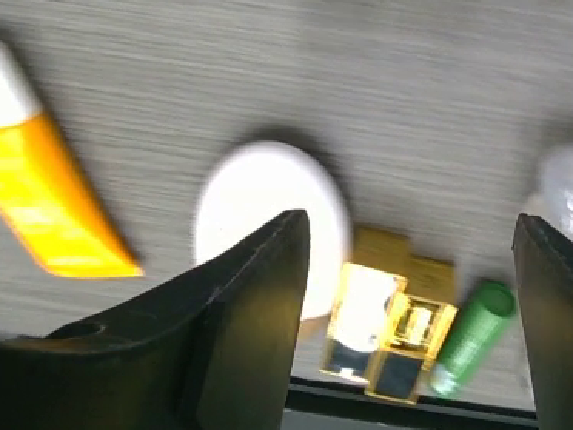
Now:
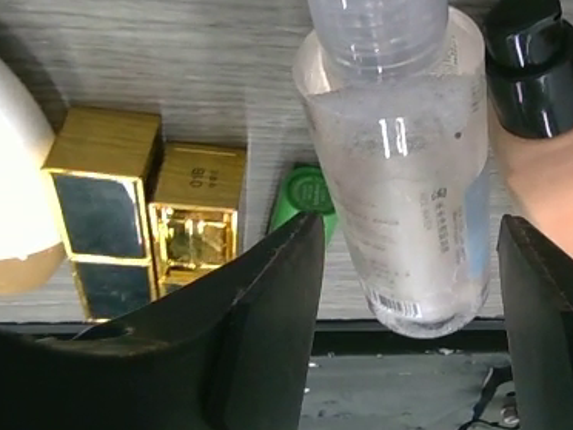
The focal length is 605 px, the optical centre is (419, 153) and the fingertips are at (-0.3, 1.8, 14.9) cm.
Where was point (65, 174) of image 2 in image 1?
[358, 268]
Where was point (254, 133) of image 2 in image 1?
[465, 256]
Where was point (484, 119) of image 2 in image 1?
out of view
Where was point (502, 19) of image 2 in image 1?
out of view
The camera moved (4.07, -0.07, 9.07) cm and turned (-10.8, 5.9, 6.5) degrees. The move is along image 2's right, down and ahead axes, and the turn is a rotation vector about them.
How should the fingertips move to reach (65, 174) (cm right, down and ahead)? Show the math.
In image 1: (358, 268)
Lens distortion: small
With the camera's turn undone = (358, 268) rotated by (10.8, -5.9, -6.5) degrees = (303, 163)
Parallax in x = 303 - 65 = 238 px
Pixels from centre = 303 - 419 = -116 px
Depth = (focal length · move right - pixels from centre · move ahead) / parallax = (605 · 4.07 - (-116) · 9.07) / 238 = (2462.35 - (-1052.12)) / 238 = 3514.47 / 238 = 14.8 cm
Right of the camera = (x - centre x) · depth / focal length = (65 - 419) · 14.8 / 605 = -8.7 cm
Down from the camera = (y - centre y) · depth / focal length = (174 - 153) · 14.8 / 605 = 0.5 cm
Offset = (right, down, depth) - fingertips = (-8.7, 0.5, 14.8) - (-0.3, 1.8, 14.9) = (-8.4, -1.3, -0.1) cm
Is that point where the fingertips would close? no
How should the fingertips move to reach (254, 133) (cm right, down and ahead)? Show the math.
In image 1: (465, 256)
Lens distortion: small
With the camera's turn undone = (465, 256) rotated by (10.8, -5.9, -6.5) degrees = (407, 139)
Parallax in x = 407 - 254 = 153 px
Pixels from centre = 407 - 419 = -12 px
Depth = (focal length · move right - pixels from centre · move ahead) / parallax = (605 · 4.07 - (-12) · 9.07) / 153 = (2462.35 - (-108.84)) / 153 = 2571.19 / 153 = 16.8 cm
Right of the camera = (x - centre x) · depth / focal length = (254 - 419) · 16.8 / 605 = -4.6 cm
Down from the camera = (y - centre y) · depth / focal length = (133 - 153) · 16.8 / 605 = -0.6 cm
Offset = (right, down, depth) - fingertips = (-4.6, -0.6, 16.8) - (-0.3, 1.8, 14.9) = (-4.3, -2.4, 1.9) cm
Is that point where the fingertips would close? no
